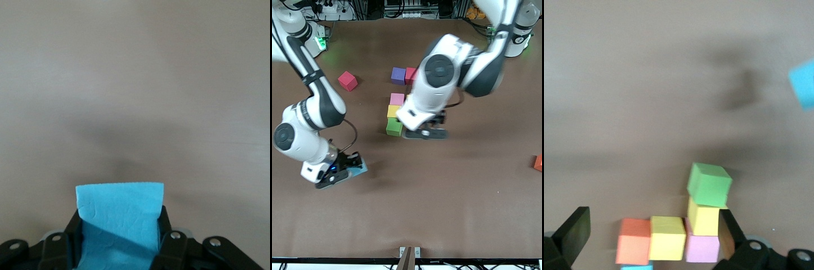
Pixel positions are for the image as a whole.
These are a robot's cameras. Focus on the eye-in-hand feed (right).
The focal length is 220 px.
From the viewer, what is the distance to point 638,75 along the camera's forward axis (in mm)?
401

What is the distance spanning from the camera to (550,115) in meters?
0.393

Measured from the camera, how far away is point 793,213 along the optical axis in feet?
1.689

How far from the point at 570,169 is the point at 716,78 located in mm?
337

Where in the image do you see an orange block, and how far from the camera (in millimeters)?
(633, 241), 402 millimeters

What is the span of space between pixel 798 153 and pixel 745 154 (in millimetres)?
120

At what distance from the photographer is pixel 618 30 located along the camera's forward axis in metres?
0.381

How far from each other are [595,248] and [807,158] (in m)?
0.504

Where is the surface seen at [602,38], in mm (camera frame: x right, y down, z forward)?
(-135, -171, 380)

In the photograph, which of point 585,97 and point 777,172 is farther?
point 777,172

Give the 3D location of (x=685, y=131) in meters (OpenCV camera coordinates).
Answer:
(0.012, -0.007, 0.437)

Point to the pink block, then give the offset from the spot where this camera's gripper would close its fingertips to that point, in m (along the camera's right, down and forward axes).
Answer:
(702, 249), offset (0.064, 0.159, 0.262)

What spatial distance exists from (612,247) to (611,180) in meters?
0.157

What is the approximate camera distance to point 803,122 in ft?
1.541

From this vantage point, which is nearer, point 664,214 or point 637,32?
point 637,32

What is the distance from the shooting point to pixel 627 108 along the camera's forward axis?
1.349 ft

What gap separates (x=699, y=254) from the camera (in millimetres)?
426

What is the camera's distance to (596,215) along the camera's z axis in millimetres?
446

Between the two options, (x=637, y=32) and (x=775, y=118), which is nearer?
(x=637, y=32)
